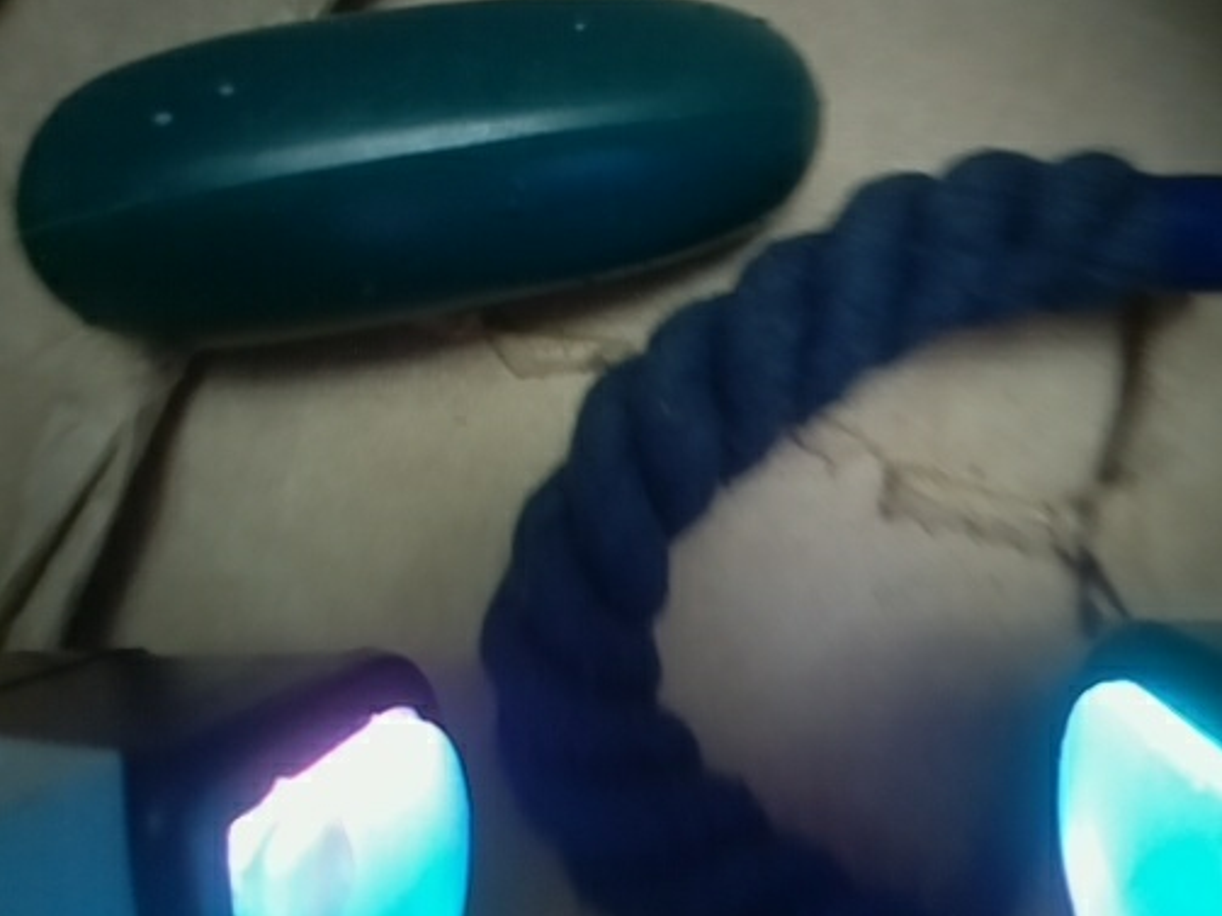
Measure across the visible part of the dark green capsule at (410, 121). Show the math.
Actual span ≈ 2.5 cm
Edges: (392, 10), (441, 307)
Span in the image = √((441 − 392)² + (307 − 10)²) = 301 px
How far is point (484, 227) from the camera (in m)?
0.065
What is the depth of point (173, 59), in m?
0.060
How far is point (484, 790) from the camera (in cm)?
8.1
